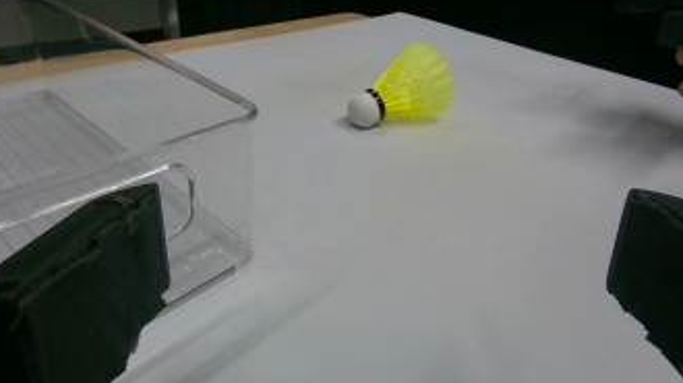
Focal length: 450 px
[request] Give me the longest visible dimension of the shuttlecock.
A: 3.9 centimeters
B: 2.1 centimeters
C: 7.2 centimeters
D: 1.2 centimeters
[reply] C
[request] Width of the shuttlecock please.
A: 3.2 centimeters
B: 4.9 centimeters
[reply] B
[request] Estimate depth: the shuttlecock.
A: 18.5 centimeters
B: 35.7 centimeters
[reply] B
